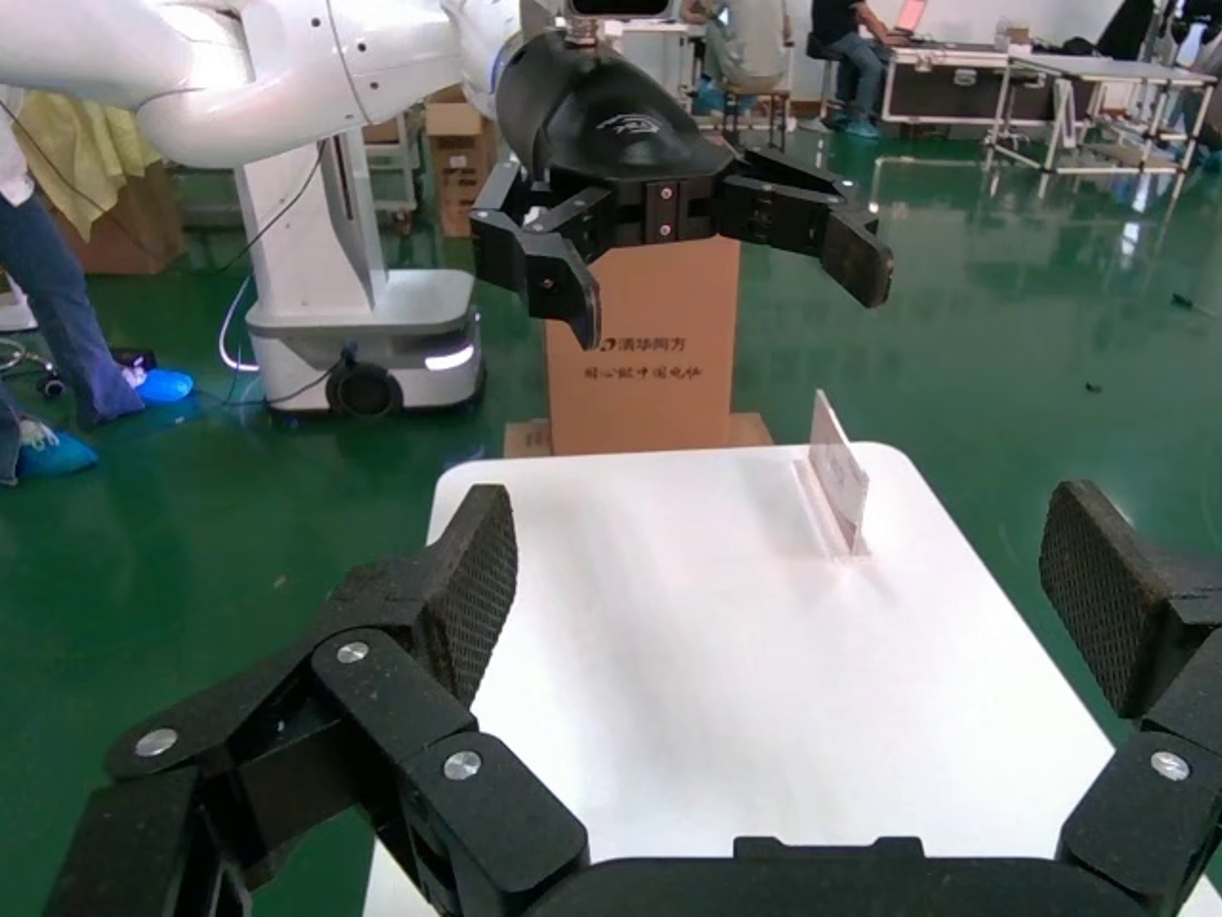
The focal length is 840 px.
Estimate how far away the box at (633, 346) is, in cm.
164.4
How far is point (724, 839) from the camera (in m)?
0.59
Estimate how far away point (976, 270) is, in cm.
372.7
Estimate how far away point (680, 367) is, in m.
1.68
